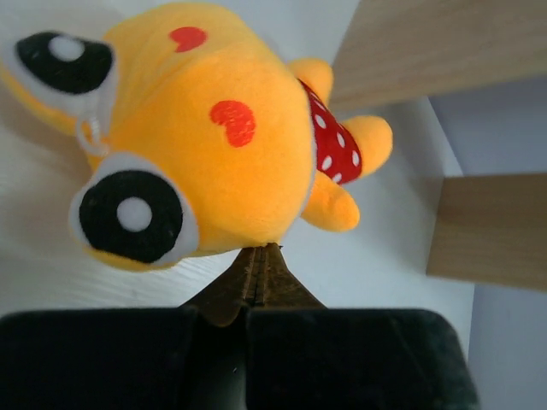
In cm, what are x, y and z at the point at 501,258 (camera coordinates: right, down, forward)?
(34.9, 7.5, 51.2)

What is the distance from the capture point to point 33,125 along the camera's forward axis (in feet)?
0.459

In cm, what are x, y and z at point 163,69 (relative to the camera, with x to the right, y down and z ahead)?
(-3.3, -4.1, 9.6)

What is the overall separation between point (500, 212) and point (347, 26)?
0.413m

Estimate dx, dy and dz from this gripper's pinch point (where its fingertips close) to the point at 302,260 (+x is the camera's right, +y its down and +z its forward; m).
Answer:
(0.029, 0.027, 0.136)

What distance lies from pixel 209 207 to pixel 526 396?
98.1 centimetres

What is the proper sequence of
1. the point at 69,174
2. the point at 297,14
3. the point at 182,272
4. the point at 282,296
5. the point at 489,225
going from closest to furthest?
the point at 282,296 < the point at 69,174 < the point at 182,272 < the point at 297,14 < the point at 489,225

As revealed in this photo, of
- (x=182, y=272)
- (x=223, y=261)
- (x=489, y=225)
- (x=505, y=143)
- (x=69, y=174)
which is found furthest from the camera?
(x=505, y=143)

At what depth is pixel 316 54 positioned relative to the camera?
0.971 feet

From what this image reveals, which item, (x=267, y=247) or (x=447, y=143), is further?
(x=447, y=143)

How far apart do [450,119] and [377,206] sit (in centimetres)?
30.3

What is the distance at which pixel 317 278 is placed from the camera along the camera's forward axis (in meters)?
0.302

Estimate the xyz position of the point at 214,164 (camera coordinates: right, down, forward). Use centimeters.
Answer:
(-1.8, -1.3, 9.8)

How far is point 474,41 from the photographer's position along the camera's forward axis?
0.247m

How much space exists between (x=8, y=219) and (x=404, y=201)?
1.432 feet

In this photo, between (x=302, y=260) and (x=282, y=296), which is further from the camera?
(x=302, y=260)

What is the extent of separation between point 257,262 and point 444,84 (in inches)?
8.63

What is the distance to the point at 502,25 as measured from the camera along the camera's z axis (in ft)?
0.781

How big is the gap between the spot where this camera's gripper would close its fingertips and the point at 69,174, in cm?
9.3

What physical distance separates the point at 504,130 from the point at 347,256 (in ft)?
1.437

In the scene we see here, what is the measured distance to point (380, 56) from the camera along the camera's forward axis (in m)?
0.299

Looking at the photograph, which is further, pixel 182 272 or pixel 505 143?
pixel 505 143

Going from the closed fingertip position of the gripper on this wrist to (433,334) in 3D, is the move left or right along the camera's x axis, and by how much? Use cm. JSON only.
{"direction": "right", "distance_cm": 2.1}

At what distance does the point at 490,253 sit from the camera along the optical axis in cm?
52.5

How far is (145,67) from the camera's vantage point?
0.098 meters

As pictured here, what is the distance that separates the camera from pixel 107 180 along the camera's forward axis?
0.088 m

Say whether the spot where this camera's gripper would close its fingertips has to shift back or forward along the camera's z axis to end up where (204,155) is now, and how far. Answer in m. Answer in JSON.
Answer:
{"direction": "back", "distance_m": 0.053}
